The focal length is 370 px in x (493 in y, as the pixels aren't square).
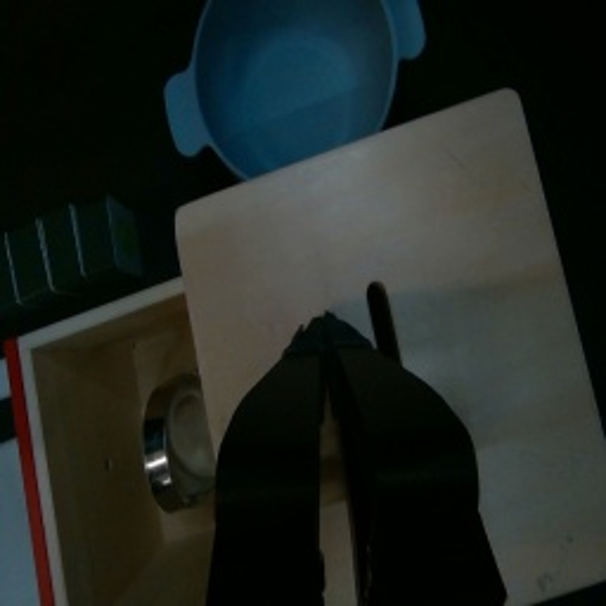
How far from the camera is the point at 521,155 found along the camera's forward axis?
0.137 m

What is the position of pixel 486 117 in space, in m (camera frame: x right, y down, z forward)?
(0.069, -0.052, 0.138)

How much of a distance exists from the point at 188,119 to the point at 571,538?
9.20 inches

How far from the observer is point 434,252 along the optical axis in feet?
0.447

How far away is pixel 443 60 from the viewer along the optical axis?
243mm

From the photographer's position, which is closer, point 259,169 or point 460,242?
point 460,242

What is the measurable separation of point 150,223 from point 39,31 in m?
0.126

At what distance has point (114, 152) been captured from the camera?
0.813 ft

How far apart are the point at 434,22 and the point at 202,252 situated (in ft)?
0.675

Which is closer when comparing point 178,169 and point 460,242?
point 460,242

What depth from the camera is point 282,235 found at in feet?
0.451

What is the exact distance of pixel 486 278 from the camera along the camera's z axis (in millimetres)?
136

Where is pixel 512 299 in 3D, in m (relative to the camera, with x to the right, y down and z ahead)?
(0.077, -0.001, 0.135)

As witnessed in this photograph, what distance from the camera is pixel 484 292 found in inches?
5.33

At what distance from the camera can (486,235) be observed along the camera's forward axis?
0.136 m

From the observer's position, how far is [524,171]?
0.136 m

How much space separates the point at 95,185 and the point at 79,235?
3.9 cm

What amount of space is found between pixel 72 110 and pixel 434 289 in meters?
0.252

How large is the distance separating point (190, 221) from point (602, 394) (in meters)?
0.270

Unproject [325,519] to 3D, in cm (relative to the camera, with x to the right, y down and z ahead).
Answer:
(0.8, 5.7, 13.0)

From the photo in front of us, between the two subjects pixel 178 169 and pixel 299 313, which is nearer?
pixel 299 313
